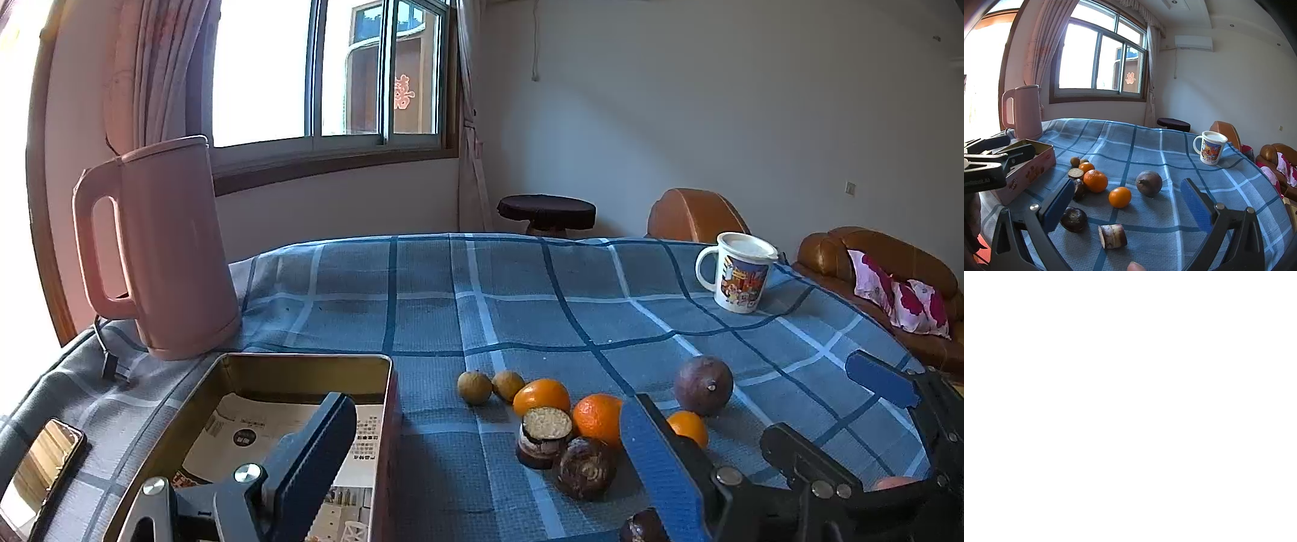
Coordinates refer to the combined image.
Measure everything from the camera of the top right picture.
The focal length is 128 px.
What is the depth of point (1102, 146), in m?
0.41
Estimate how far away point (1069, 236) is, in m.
0.13
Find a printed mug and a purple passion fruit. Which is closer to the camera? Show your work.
Printed mug: pixel (1210, 149), depth ≈ 34.2 cm
Purple passion fruit: pixel (1149, 183), depth ≈ 21.1 cm
Comparison: 21.1 < 34.2
Closer to the camera: purple passion fruit
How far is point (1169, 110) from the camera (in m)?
2.49
